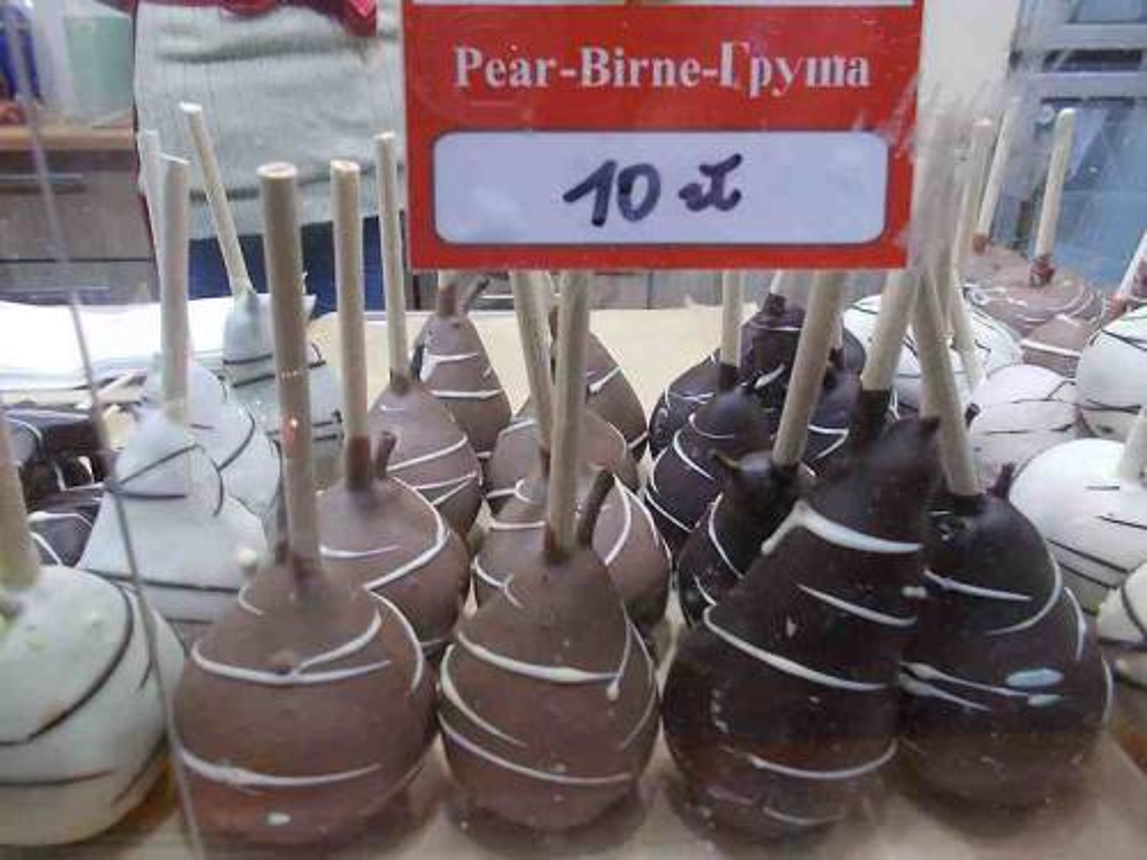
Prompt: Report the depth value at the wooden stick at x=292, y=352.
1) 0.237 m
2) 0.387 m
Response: 2) 0.387 m

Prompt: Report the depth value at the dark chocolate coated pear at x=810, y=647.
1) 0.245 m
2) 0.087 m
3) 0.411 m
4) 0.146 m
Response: 3) 0.411 m

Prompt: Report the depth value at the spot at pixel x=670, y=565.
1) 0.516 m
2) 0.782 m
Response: 1) 0.516 m

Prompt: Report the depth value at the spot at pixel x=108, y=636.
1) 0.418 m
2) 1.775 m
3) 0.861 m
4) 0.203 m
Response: 1) 0.418 m

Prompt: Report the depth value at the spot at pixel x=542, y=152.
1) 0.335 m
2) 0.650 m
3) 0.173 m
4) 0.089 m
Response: 1) 0.335 m

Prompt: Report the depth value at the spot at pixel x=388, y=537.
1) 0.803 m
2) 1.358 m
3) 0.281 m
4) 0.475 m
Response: 4) 0.475 m

